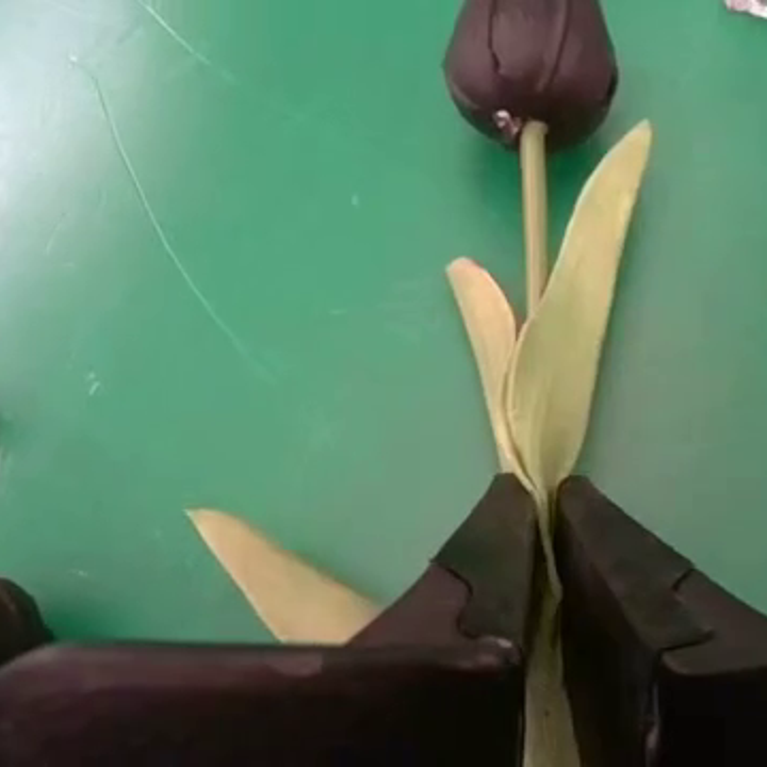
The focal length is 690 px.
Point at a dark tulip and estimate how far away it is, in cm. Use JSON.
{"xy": [531, 71], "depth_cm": 12.4}
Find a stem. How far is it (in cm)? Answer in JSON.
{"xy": [531, 135], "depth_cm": 13.0}
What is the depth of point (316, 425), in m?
0.131
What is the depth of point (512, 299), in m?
0.138
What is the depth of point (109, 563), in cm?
12.4
